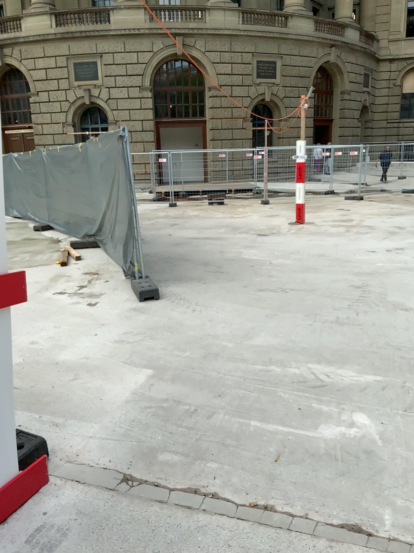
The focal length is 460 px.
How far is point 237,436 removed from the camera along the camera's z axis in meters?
2.77

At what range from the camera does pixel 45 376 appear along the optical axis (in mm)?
3592

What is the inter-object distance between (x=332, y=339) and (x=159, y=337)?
1.60m

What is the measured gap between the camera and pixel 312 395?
322cm

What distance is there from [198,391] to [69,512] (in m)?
1.34

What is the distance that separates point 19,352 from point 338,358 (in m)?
2.75

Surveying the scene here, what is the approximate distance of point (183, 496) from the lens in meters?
2.25

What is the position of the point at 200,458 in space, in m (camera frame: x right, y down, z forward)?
(-0.04, 1.02, 2.57)

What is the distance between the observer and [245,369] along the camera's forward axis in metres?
3.64

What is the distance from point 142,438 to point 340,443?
1175 millimetres

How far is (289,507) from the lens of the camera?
218cm

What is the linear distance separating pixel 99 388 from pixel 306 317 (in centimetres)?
233

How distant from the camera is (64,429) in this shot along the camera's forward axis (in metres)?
2.88

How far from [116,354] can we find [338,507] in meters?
2.32

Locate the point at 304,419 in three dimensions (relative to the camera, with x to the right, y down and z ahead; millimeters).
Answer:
(614, 919, 2930)

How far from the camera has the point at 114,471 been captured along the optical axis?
2.46 metres

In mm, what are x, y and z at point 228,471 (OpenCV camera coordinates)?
(111, 1046, 2453)

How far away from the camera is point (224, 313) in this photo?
4926 mm
